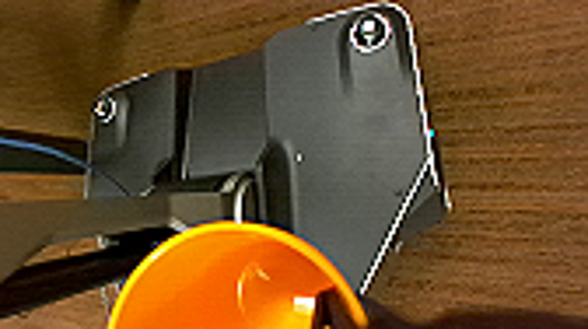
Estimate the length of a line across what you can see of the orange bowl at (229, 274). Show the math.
True size ≈ 8.6 cm
Edges: (131, 274), (341, 274)
Size in pixels = 341 - 131 = 210 px
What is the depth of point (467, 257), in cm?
54.5
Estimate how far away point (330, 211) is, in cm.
43.0
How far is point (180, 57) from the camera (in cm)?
78.1
